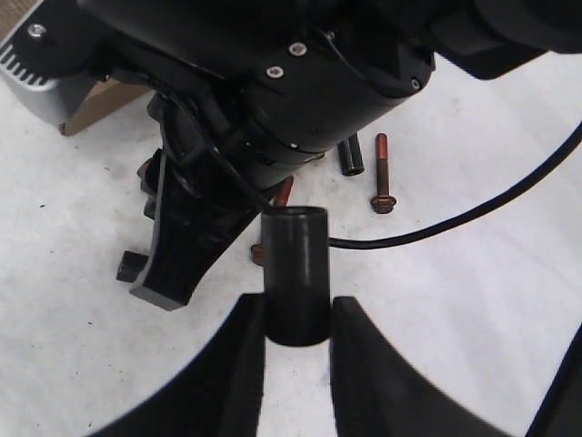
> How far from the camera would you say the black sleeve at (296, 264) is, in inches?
4.5 in
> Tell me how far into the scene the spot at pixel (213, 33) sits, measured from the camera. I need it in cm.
12.4 cm
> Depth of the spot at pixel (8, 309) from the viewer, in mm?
244 mm
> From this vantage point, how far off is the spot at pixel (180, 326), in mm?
276 mm
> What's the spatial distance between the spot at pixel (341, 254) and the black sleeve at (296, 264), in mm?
228 mm
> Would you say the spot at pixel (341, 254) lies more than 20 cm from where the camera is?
Yes
